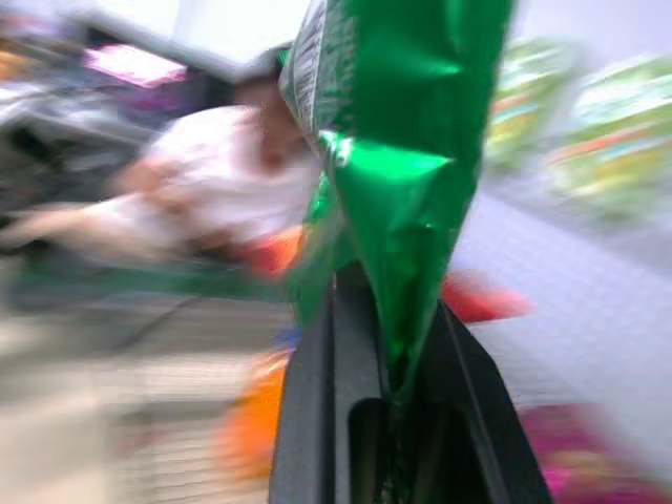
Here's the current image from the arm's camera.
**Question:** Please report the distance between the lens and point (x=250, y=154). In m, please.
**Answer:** 0.916 m.

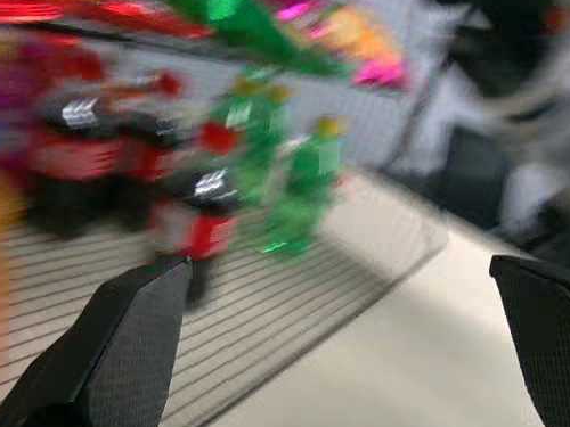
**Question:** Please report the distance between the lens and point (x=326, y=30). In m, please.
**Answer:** 0.396 m.

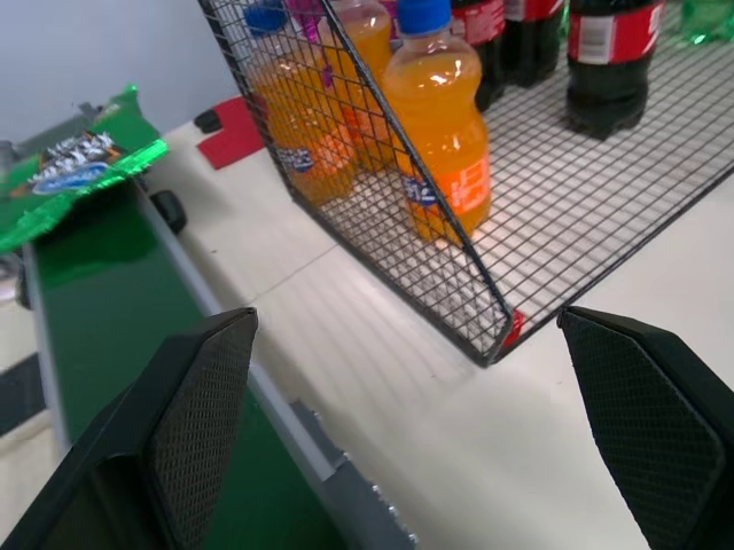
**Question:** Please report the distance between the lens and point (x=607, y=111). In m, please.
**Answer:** 0.341 m.

